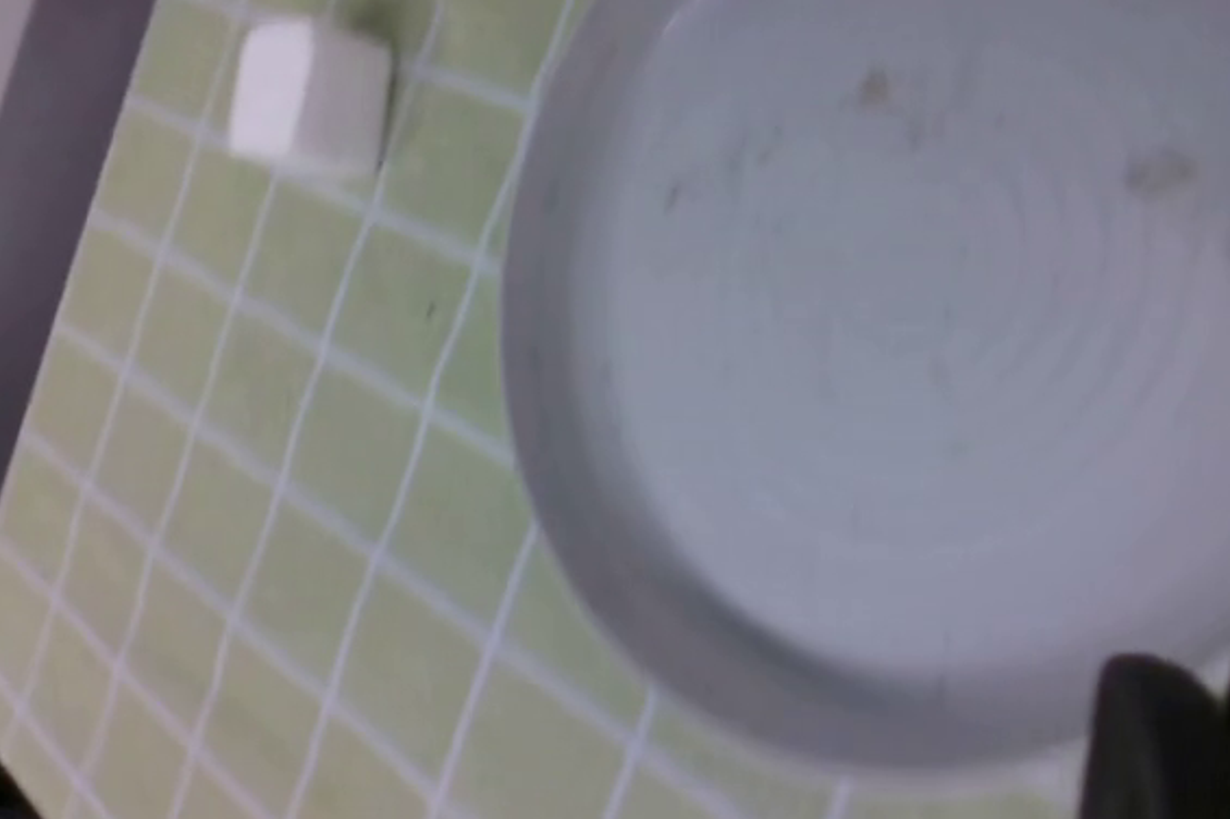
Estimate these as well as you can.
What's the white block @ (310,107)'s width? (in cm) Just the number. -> 3.8
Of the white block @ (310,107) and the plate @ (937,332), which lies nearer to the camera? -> plate
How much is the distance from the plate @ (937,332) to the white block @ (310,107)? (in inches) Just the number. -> 6.9
